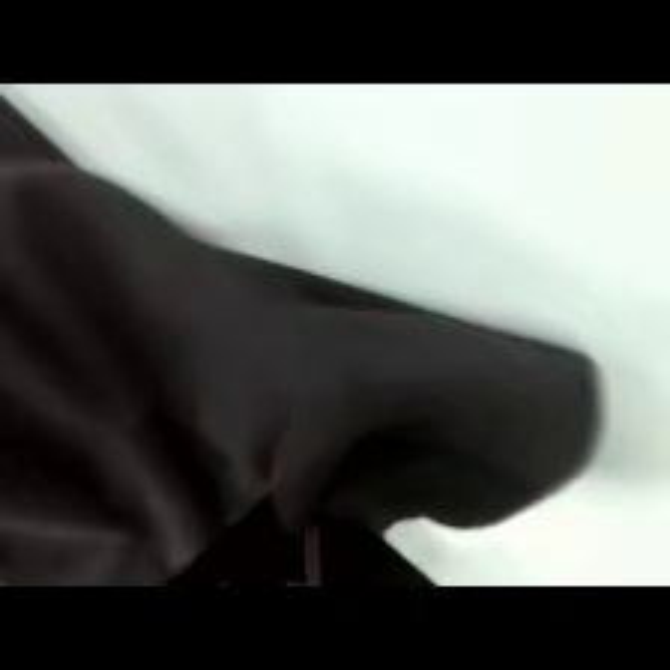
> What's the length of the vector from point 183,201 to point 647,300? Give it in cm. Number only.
10.9
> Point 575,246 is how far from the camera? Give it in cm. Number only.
12.5
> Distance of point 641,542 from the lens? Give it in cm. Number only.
15.3
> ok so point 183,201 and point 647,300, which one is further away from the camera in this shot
point 183,201
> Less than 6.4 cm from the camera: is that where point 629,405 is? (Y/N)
N
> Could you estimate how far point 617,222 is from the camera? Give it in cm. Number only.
11.9
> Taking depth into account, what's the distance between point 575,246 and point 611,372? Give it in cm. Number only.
2.7
